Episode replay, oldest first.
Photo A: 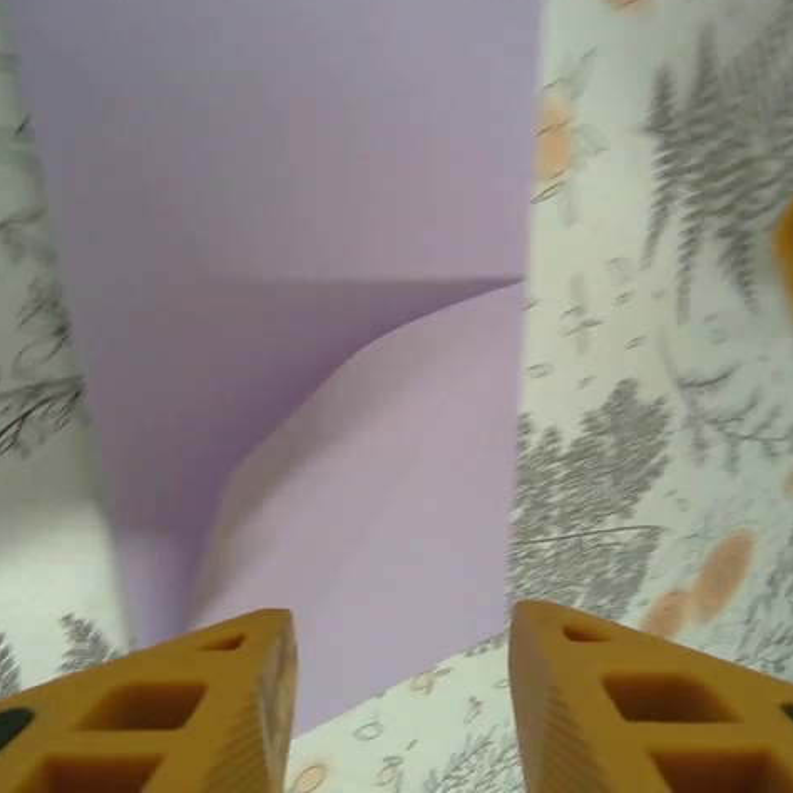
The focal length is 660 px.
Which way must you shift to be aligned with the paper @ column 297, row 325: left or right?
Left.
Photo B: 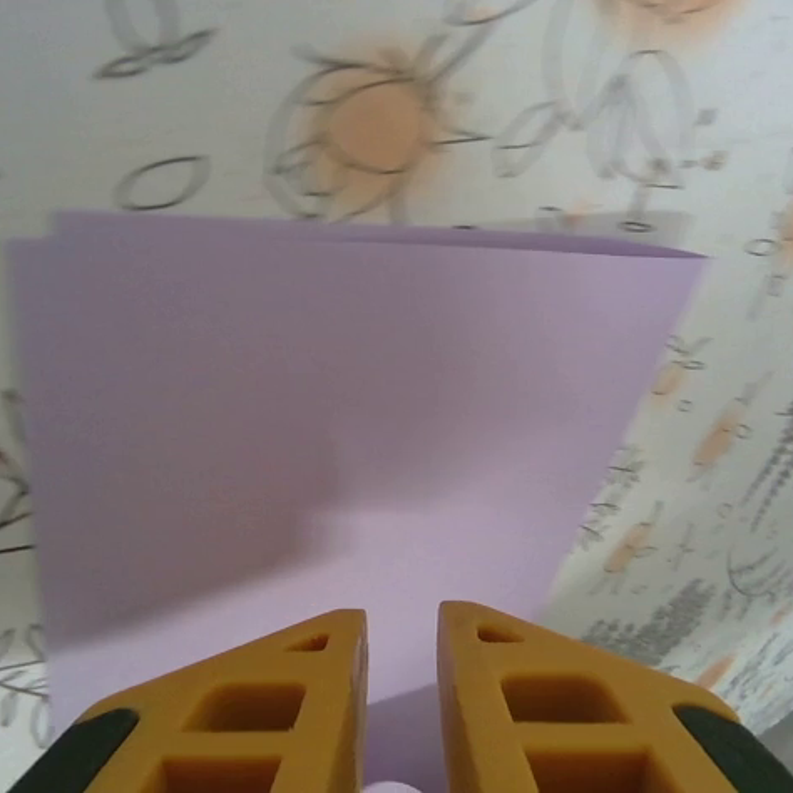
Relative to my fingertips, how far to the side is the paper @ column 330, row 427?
Left by 0.4 inches.
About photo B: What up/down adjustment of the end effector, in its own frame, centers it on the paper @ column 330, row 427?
Up by 1.1 inches.
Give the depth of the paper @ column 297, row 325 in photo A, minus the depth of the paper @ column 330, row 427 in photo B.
1.2 inches.
